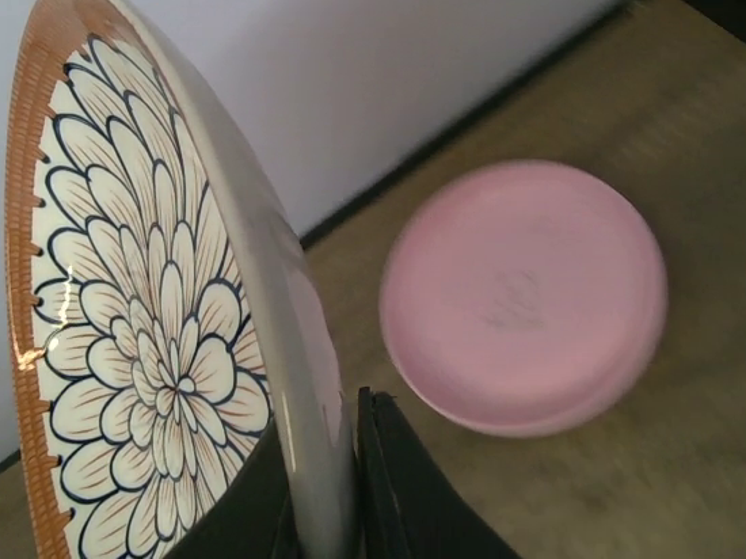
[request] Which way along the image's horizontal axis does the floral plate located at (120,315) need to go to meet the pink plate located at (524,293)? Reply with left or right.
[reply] right
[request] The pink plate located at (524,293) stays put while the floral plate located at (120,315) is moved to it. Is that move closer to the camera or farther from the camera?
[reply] farther
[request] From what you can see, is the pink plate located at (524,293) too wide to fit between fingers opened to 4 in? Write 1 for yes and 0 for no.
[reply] 1
